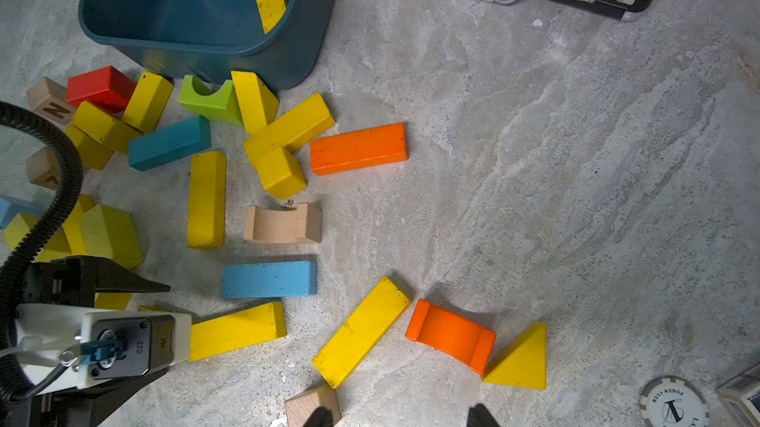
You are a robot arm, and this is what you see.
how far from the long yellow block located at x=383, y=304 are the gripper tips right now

14.9 centimetres

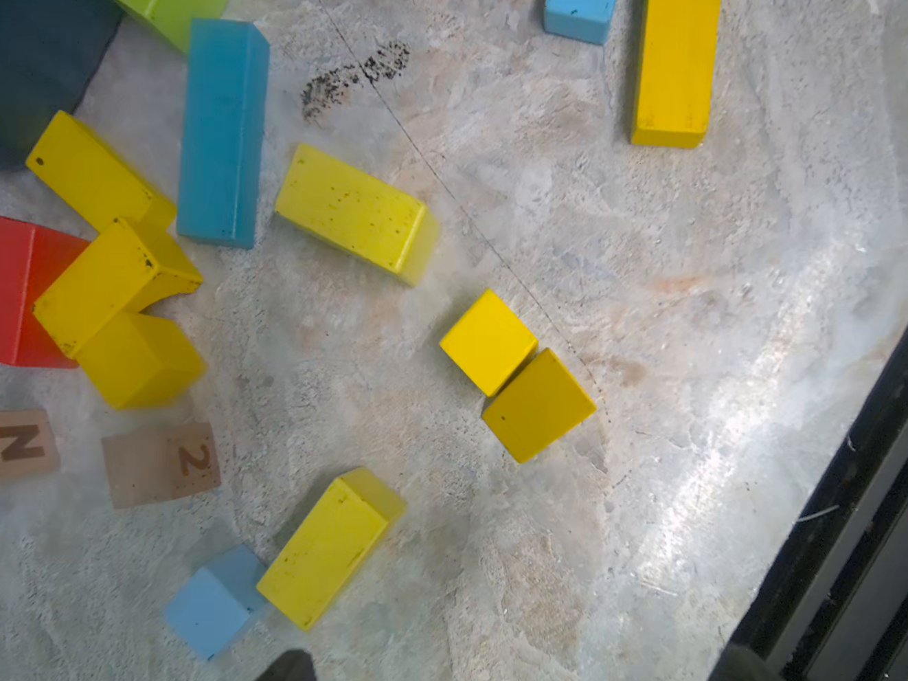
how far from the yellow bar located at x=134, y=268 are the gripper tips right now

21.5 centimetres

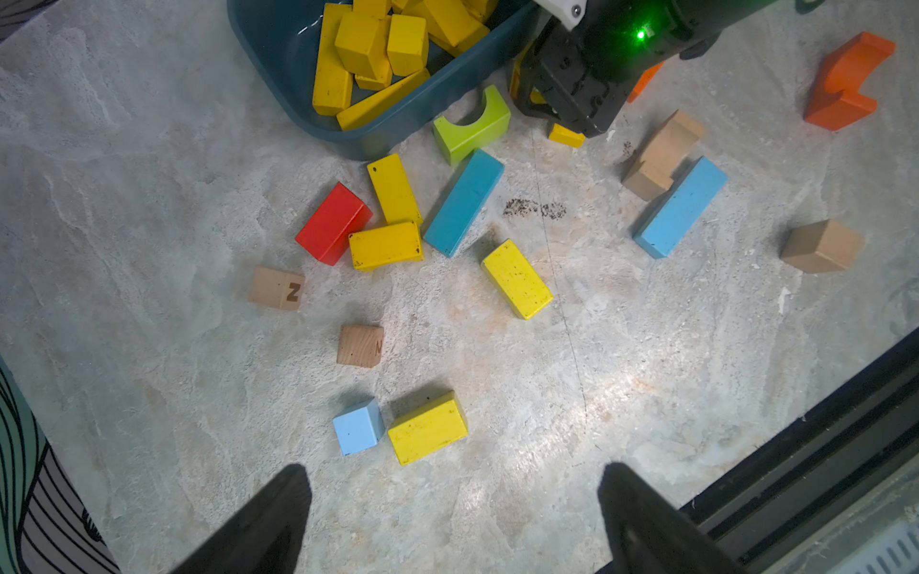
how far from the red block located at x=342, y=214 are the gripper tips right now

22.2 centimetres

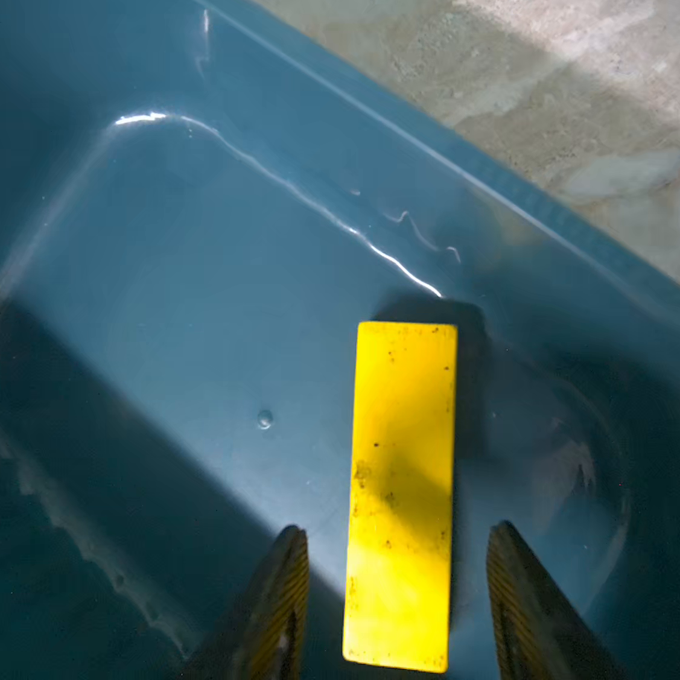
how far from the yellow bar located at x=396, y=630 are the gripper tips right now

2.7 centimetres

